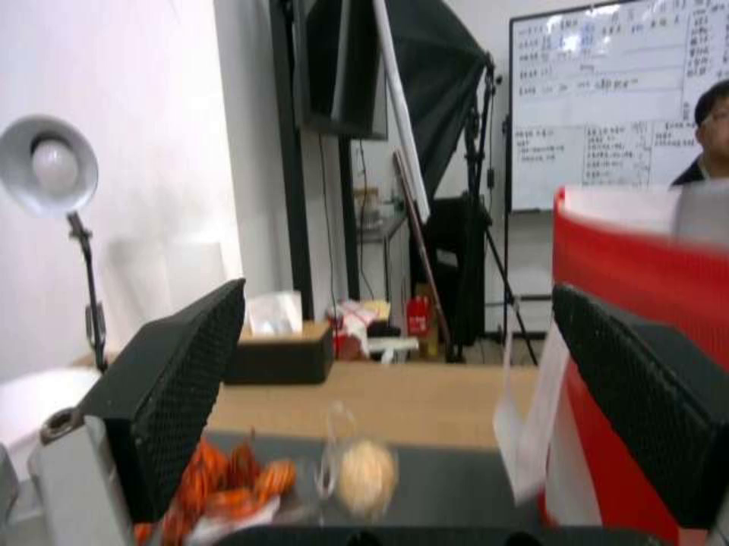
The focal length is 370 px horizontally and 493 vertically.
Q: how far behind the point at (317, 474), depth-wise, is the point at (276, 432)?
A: 9.9cm.
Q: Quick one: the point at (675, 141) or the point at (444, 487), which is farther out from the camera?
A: The point at (675, 141).
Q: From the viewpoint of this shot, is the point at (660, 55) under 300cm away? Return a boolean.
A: True
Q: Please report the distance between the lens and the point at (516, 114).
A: 230.1cm.
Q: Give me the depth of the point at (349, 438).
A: 59.8cm.
